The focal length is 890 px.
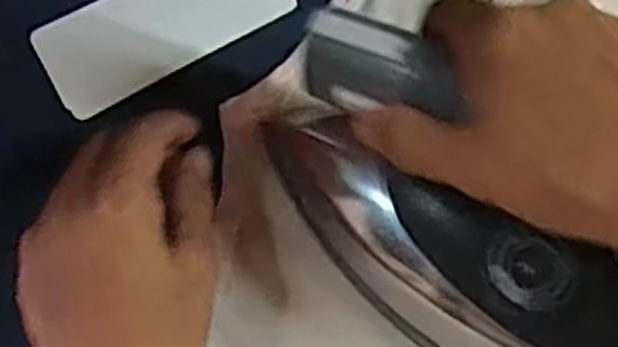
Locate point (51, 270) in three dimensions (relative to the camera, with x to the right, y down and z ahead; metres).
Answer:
(-0.097, 0.037, 0.328)

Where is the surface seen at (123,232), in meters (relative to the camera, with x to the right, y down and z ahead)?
(-0.066, 0.021, 0.313)

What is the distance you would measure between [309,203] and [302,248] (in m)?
0.022

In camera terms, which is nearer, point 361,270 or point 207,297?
point 207,297

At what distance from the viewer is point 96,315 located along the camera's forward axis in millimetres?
310

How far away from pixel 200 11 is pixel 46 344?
18.1cm

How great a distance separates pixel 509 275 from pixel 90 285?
0.153 metres

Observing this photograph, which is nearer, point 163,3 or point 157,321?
point 157,321

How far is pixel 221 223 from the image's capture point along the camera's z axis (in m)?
0.400

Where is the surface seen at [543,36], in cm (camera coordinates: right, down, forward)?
(6.9, -4.0, 26.7)

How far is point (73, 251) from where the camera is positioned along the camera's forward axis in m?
0.319

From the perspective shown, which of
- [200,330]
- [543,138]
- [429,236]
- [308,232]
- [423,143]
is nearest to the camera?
[543,138]

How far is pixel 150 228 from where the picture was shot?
31.8cm

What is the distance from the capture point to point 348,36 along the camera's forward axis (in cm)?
30.3

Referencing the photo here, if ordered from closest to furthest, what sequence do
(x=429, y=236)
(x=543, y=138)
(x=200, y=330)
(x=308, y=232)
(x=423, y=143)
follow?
1. (x=543, y=138)
2. (x=423, y=143)
3. (x=200, y=330)
4. (x=429, y=236)
5. (x=308, y=232)

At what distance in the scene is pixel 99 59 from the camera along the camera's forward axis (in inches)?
16.38

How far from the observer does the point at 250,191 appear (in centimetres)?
40.4

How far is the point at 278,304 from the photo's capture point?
0.390m

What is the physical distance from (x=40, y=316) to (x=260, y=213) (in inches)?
4.44

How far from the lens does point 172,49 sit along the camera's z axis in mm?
420

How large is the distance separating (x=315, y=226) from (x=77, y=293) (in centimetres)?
11.6

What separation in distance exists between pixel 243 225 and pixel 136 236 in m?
0.091

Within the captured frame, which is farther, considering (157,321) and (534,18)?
(157,321)
